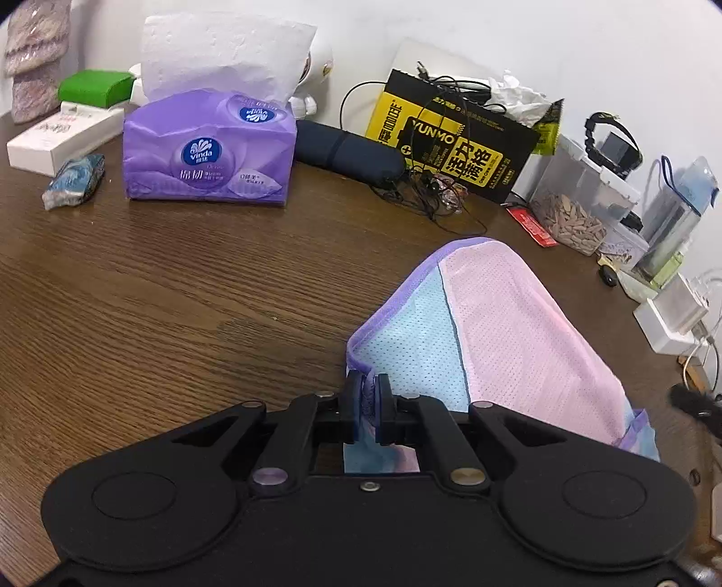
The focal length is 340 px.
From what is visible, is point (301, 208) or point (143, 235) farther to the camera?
point (301, 208)

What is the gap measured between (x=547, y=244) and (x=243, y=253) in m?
0.321

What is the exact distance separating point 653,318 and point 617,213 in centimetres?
13.8

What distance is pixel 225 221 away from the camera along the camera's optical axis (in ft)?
0.691

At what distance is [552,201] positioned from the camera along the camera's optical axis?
0.363m

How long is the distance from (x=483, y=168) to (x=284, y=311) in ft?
0.945

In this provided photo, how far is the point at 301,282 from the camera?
0.195 metres

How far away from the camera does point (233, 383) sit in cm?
13.9

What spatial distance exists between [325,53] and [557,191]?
32.5 centimetres

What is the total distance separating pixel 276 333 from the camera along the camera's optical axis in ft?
0.542

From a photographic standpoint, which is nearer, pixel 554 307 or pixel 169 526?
pixel 169 526

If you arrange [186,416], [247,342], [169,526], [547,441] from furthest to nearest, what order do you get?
[247,342], [186,416], [547,441], [169,526]

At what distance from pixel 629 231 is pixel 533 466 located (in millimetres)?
477

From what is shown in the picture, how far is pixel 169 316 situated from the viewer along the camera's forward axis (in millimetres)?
150

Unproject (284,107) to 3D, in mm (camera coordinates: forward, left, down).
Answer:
(211, 63, -138)

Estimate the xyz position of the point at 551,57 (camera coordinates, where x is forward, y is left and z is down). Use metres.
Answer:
(0.303, -0.235, -0.310)

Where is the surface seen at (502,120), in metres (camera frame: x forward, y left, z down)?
(0.303, -0.141, -0.188)

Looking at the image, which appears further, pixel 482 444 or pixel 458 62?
pixel 458 62

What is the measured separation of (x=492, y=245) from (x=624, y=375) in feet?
0.581

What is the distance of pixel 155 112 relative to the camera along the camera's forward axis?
0.164 metres

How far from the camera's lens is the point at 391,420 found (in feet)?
0.313

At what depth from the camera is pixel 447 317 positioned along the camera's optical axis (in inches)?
8.14

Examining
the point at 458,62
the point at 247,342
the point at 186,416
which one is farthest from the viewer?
the point at 458,62
